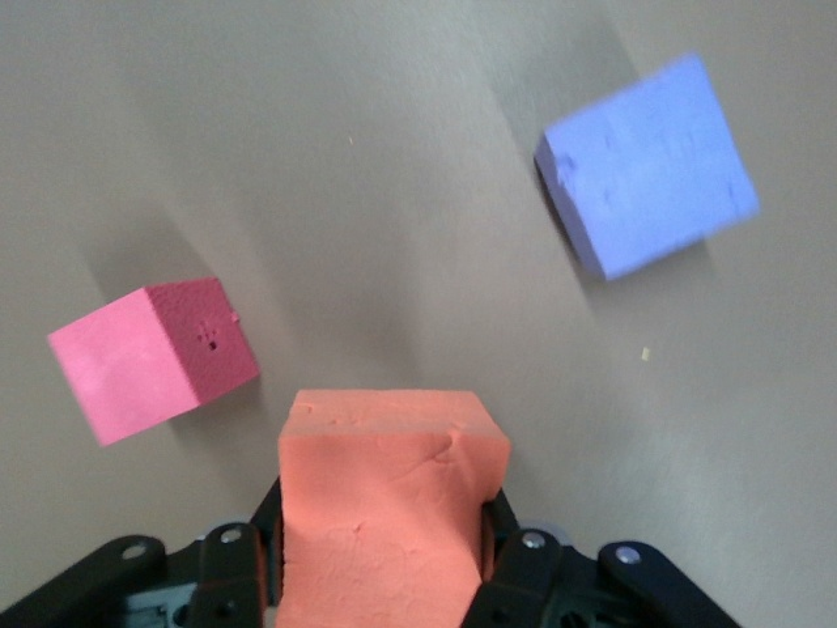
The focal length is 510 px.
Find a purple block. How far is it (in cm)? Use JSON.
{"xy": [644, 170], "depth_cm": 18.8}
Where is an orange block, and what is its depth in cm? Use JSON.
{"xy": [387, 471], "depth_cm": 13.4}
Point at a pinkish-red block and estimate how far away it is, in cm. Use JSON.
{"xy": [164, 349], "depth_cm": 22.9}
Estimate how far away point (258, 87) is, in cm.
26.1
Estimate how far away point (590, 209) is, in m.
0.193
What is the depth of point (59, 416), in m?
0.315
